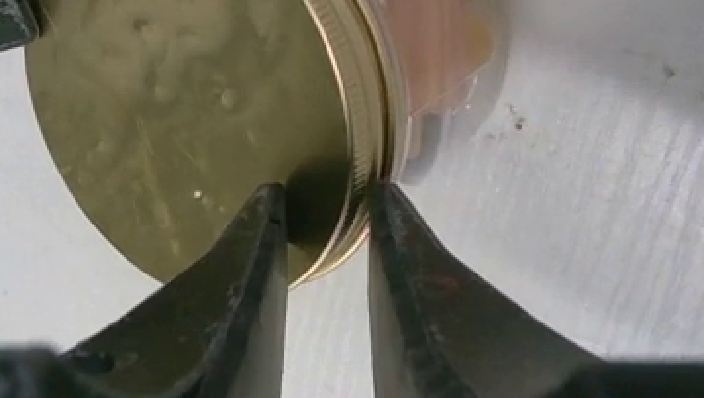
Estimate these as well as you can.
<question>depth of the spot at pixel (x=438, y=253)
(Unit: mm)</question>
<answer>111 millimeters.</answer>
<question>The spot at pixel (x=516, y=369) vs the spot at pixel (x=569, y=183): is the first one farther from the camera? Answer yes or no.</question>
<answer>No.</answer>
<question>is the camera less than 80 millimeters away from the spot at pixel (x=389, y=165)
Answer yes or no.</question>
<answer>No.</answer>
